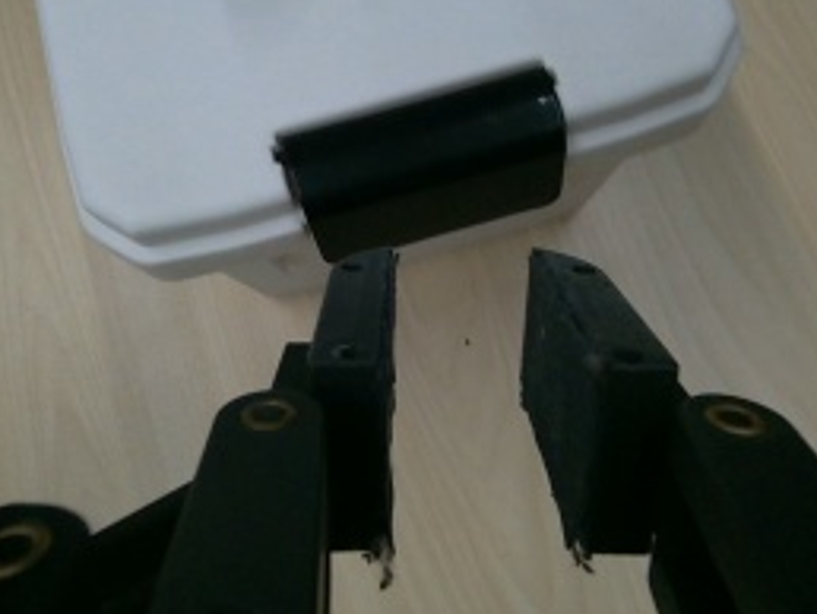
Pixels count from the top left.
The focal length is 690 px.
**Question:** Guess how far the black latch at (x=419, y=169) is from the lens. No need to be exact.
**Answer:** 7 inches

